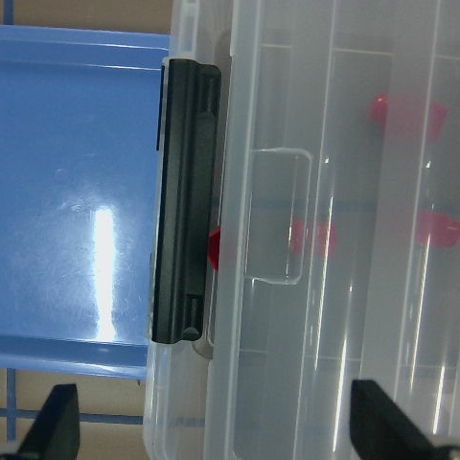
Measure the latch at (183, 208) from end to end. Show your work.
Physical span ≈ 17.5 cm
Opposite edges: (177, 342), (191, 59)
Span in pixels = sqrt((191 - 177)^2 + (342 - 59)^2) = 283 px
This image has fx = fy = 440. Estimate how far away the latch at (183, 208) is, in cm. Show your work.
Depth = focal length * physical span / span in pixels = 440 * 17.5 / 283 = 27.2 cm
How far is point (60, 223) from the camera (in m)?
0.455
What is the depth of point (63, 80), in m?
0.438
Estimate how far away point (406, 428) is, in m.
0.113
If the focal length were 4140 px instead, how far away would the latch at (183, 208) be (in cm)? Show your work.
Depth = focal length * physical span / span in pixels = 4140 * 17.5 / 283 = 256.0 cm
